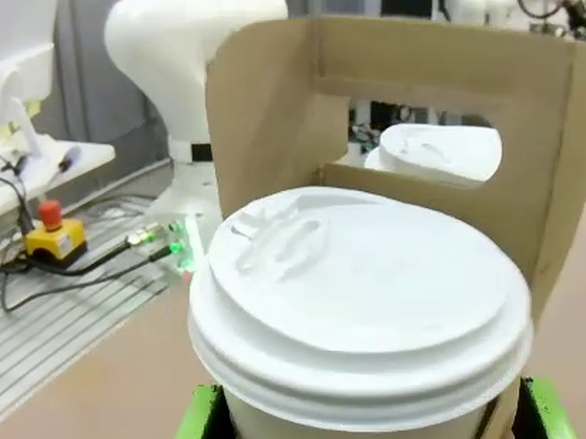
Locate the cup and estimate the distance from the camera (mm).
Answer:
(360, 349), 95 mm

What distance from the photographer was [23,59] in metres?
0.971

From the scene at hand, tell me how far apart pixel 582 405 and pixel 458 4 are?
179.3 cm

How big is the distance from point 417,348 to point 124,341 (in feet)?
1.115

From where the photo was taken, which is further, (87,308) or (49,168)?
(49,168)

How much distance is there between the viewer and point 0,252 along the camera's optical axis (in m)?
0.833

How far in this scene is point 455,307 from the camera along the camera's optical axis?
0.105 meters

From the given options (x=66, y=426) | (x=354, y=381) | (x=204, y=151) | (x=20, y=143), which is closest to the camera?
(x=354, y=381)

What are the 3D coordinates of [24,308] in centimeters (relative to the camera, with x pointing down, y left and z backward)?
(12.4, 40.3, -70.2)

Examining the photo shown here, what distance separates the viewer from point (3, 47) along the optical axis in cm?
90.4

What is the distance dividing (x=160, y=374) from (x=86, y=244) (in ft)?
1.822

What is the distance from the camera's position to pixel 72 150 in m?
0.944

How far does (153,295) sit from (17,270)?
0.292 metres

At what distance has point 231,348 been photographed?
10.5cm

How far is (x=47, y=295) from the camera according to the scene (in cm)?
72.9

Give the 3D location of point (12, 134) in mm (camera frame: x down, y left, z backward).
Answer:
(-190, 608, -1008)

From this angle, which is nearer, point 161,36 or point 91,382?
point 91,382

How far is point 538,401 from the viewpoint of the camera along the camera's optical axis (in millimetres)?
111
